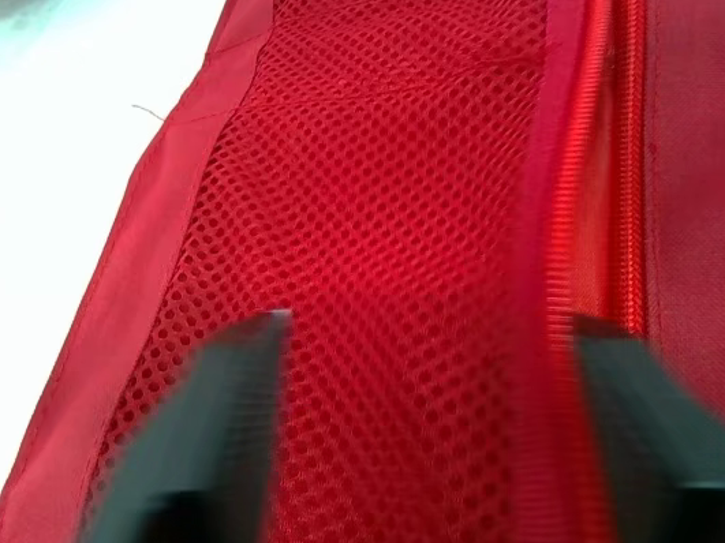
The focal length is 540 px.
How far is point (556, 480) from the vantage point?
0.279 feet

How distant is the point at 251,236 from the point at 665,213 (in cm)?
9.8

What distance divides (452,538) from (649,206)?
78mm

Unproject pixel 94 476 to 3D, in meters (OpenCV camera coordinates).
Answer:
(-0.059, 0.045, 0.117)

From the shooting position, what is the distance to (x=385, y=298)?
12.1 centimetres

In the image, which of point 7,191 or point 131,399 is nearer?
point 131,399

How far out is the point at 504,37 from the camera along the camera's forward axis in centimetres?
14.2

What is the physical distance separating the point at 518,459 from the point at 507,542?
0.01m

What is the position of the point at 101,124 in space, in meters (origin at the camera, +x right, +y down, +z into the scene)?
(-0.099, -0.056, 0.202)

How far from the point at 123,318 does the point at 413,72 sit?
0.348 ft

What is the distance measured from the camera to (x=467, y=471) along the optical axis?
0.10 metres

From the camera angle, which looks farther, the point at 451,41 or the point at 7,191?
the point at 7,191

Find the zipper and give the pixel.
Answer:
[561, 206]

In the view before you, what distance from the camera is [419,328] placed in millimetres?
114

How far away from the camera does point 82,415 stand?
0.439 ft

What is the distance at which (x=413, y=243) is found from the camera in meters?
0.13

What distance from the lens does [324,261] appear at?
5.16 inches

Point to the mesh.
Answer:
[369, 218]
